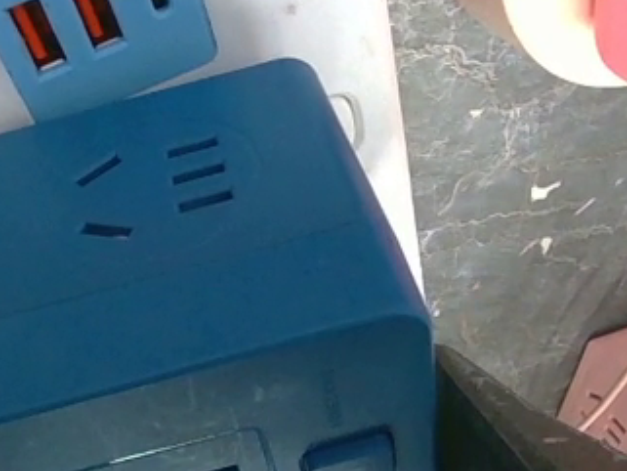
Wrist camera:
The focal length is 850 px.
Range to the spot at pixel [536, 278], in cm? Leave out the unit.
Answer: 29.9
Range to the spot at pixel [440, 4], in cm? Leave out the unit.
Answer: 21.1
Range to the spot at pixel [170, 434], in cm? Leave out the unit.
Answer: 10.4
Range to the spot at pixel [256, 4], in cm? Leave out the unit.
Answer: 13.5
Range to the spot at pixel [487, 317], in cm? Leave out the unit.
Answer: 30.1
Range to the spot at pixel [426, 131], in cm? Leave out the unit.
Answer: 23.5
